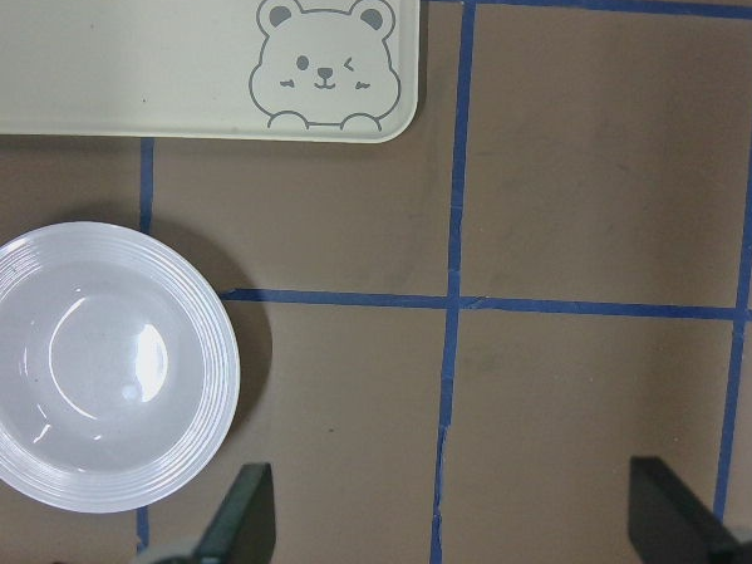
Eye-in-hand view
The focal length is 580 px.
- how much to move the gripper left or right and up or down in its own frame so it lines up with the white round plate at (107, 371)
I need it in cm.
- To center the white round plate at (107, 371) on the tool axis, the gripper moves 25.0 cm left and 6.2 cm down.
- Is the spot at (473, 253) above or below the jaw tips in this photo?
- In the photo, the spot at (473, 253) is above the jaw tips.
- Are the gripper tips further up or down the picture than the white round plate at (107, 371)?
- In the picture, the gripper tips appear further down.
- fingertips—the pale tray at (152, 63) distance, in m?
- The pale tray at (152, 63) sits 0.408 m from the gripper's fingertips.
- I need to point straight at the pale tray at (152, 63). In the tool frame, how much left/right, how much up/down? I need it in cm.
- The in-plane displacement from the gripper axis to the pale tray at (152, 63) amounts to 20.5 cm left and 17.7 cm up.
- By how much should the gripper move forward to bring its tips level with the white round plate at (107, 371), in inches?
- Depth-wise, along the approach, the white round plate at (107, 371) lies in front of the fingers by 11.8 in.
